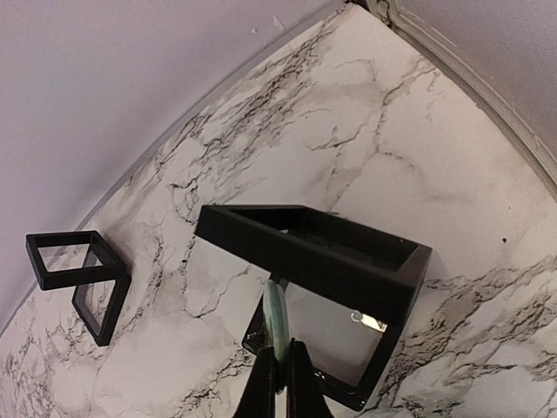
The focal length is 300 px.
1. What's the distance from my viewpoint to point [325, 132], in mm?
167
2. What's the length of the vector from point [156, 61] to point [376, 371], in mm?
248
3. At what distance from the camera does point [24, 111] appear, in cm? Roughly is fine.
18
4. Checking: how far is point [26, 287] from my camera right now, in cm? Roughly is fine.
34
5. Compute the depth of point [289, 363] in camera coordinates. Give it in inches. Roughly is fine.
3
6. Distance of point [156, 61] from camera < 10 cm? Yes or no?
no
